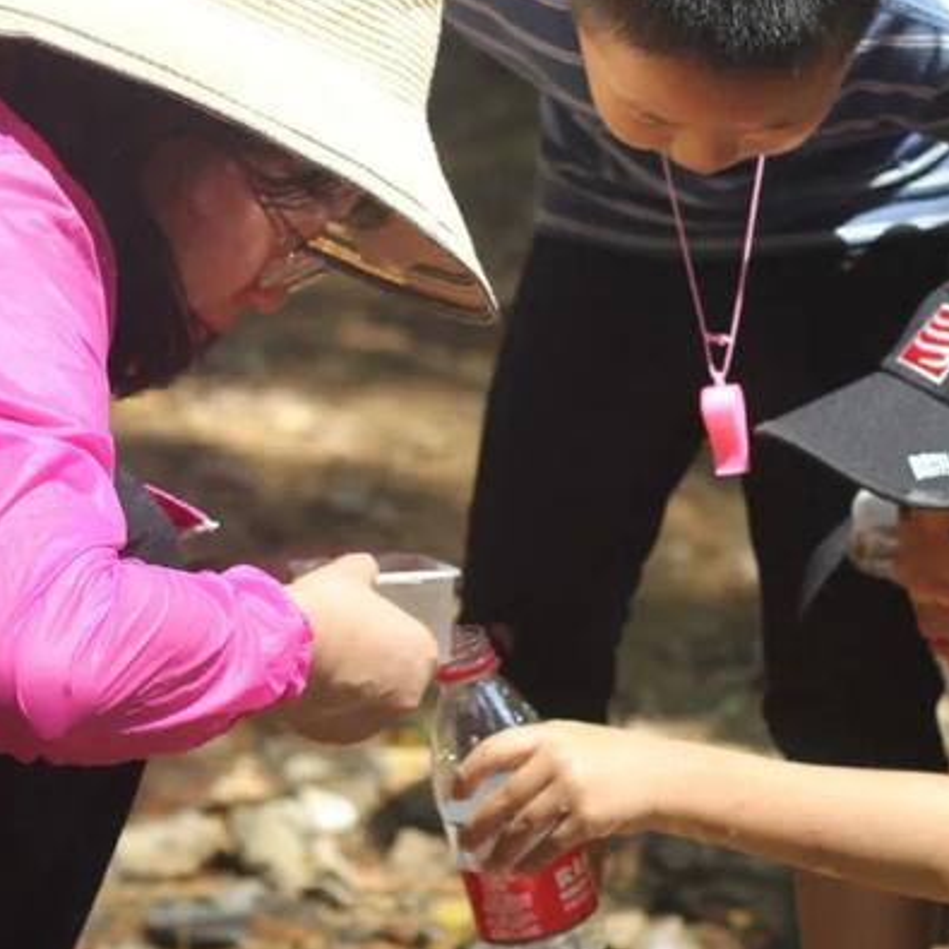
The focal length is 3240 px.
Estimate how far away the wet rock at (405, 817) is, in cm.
473.8
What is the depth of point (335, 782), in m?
4.91
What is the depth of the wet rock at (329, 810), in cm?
475.8
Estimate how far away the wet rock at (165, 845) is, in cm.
464.8
